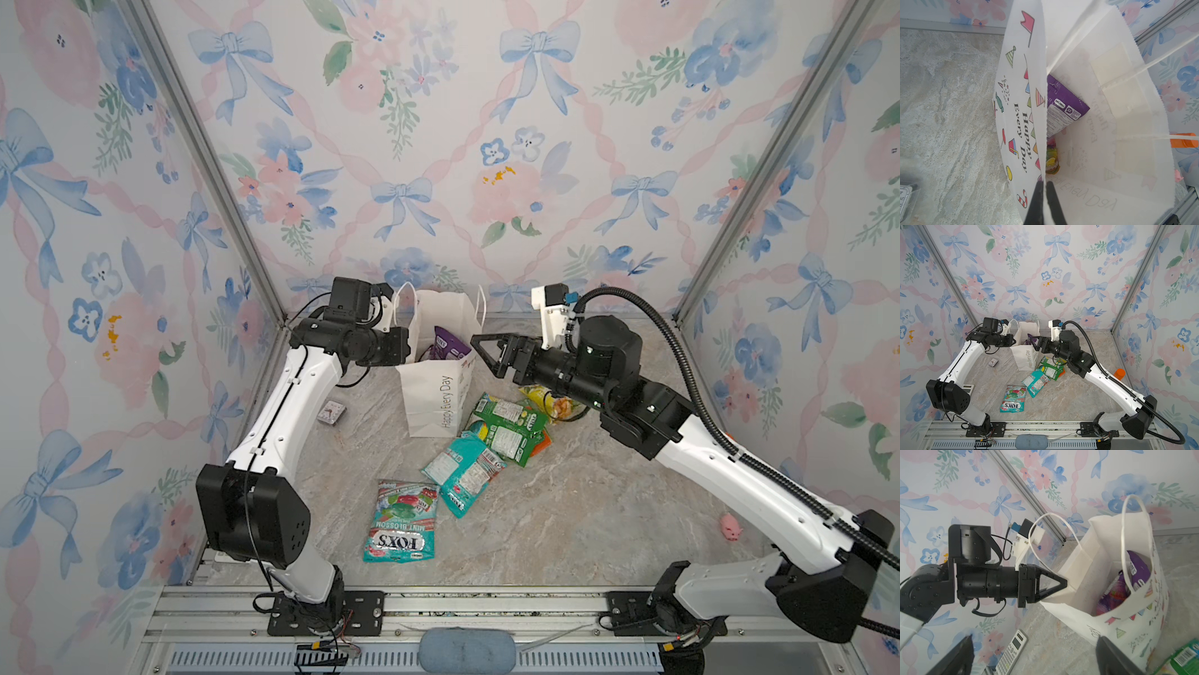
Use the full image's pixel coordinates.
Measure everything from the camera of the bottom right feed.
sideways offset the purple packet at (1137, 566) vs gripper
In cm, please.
Right 23.3 centimetres
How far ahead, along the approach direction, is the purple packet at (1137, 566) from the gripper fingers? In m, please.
Around 0.227 metres
